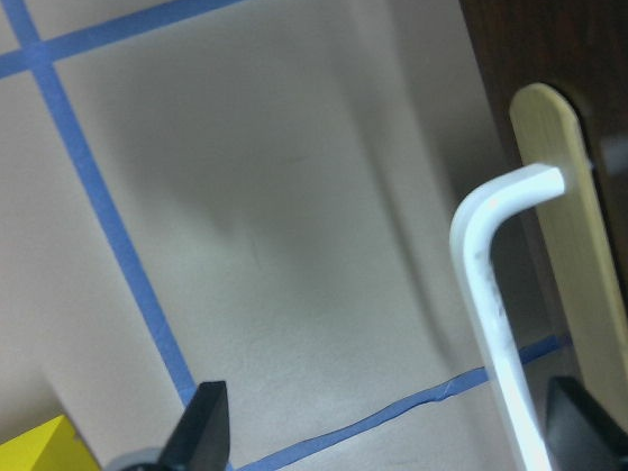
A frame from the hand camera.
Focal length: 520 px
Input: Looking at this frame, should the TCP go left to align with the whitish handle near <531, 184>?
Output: no
